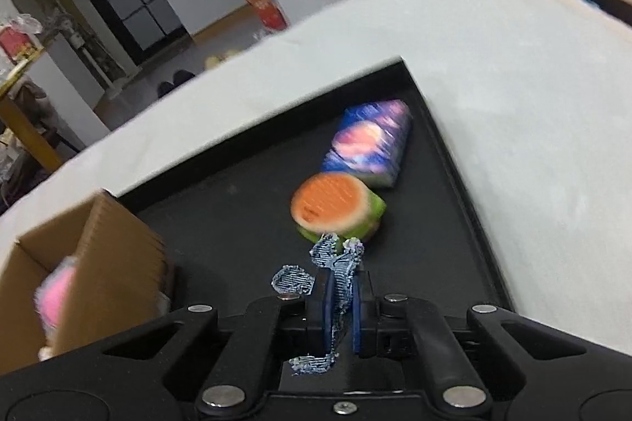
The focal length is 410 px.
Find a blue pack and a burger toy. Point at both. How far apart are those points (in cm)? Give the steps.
Blue pack: pixel (373, 142), depth ≈ 26.7 cm
Burger toy: pixel (337, 208), depth ≈ 23.3 cm
Offset in the image plane ≈ 4.6 cm
Depth offset = 26.7 − 23.3 = 3.4 cm
Straight-line distance = √(offset in the image plane² + depth offset²) = √(4.6² + 3.4²) = 5.7 cm
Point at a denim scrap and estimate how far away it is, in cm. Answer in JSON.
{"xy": [340, 275], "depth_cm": 13.6}
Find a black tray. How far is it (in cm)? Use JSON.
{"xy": [235, 202], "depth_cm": 32.2}
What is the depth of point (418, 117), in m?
0.292
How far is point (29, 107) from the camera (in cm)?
121.2
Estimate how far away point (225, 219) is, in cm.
31.3
